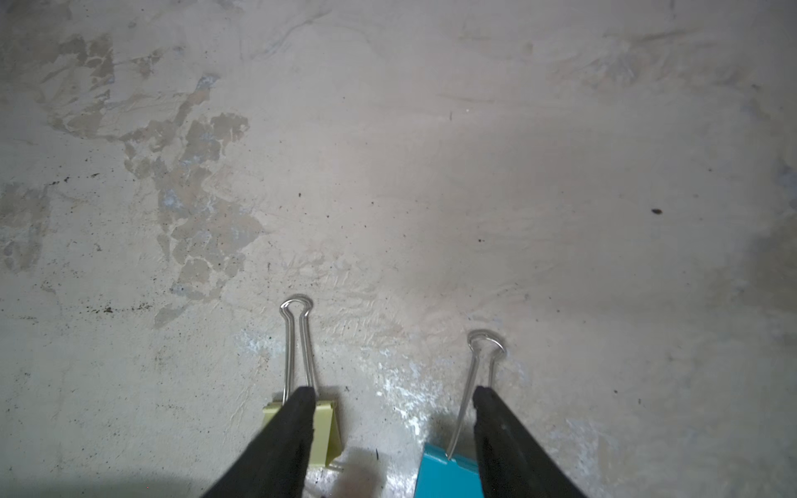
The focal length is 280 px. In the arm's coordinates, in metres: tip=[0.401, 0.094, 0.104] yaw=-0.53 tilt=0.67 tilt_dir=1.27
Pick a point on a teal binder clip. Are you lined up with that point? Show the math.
Teal binder clip: at (446, 472)
Where the gripper would land if it went straight down: (420, 358)
Offset right in the image: about 0.016 m
Offset up in the image: about -0.052 m
Image right, in the arm's axes = (cos(yaw), sin(yaw)) = (cos(-0.53), sin(-0.53)) = (0.863, -0.506)
Image up, in the arm's axes = (-sin(yaw), cos(yaw)) = (0.506, 0.863)
Move = offset right * image right + offset up * image up = 0.016 * (0.863, -0.506) + (-0.052) * (0.506, 0.863) = (-0.013, -0.053) m
Goal = tip + move = (0.401, 0.094) + (-0.013, -0.053) = (0.388, 0.041) m
Distance to move = sqrt((-0.013)^2 + (-0.053)^2) = 0.055 m
Lined up (within 0.02 m)? 0.055 >= 0.02, so no
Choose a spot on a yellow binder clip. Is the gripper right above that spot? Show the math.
Yellow binder clip: at (328, 447)
Where the gripper would land if it went straight down: (420, 358)
Offset right in the image: about -0.054 m
Offset up in the image: about -0.047 m
Image right, in the arm's axes = (cos(yaw), sin(yaw)) = (cos(-0.53), sin(-0.53)) = (0.863, -0.506)
Image up, in the arm's axes = (-sin(yaw), cos(yaw)) = (0.506, 0.863)
Move = offset right * image right + offset up * image up = -0.054 * (0.863, -0.506) + (-0.047) * (0.506, 0.863) = (-0.070, -0.013) m
Goal = tip + move = (0.401, 0.094) + (-0.070, -0.013) = (0.331, 0.081) m
Distance to move = sqrt((-0.070)^2 + (-0.013)^2) = 0.071 m
Lined up (within 0.02 m)? 0.071 >= 0.02, so no
